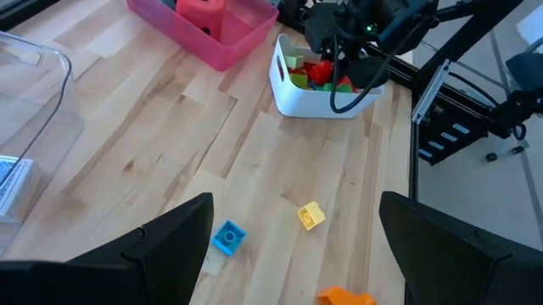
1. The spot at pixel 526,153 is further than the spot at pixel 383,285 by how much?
That's about 1.813 meters.
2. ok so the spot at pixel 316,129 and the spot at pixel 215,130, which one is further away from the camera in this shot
The spot at pixel 316,129 lies farther out.
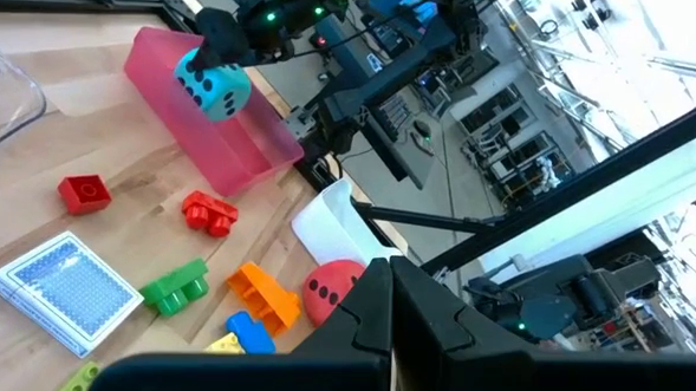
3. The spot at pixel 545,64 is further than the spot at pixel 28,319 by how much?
That's about 4.322 meters.
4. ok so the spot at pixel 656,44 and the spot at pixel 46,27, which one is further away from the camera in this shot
The spot at pixel 656,44 lies farther out.
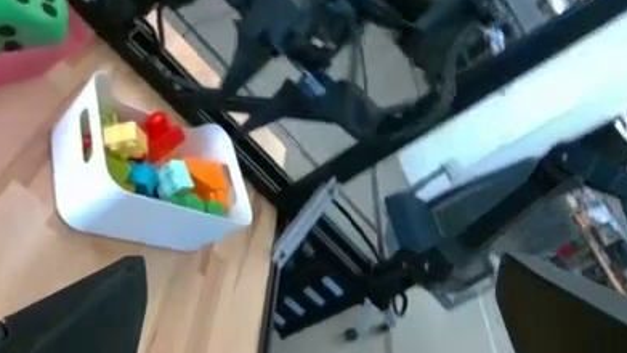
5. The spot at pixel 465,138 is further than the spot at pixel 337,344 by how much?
That's about 1.642 meters.
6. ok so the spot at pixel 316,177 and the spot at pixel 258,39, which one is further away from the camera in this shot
The spot at pixel 316,177 lies farther out.
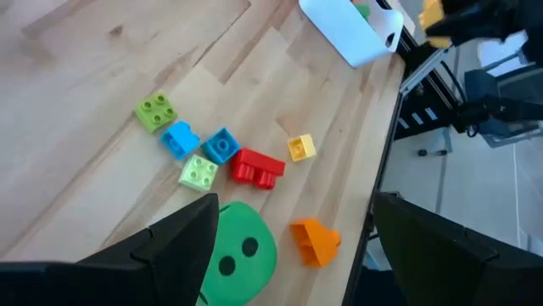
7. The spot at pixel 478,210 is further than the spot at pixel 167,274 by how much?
That's about 2.604 meters.
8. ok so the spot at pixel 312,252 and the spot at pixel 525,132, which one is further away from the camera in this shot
The spot at pixel 525,132 lies farther out.
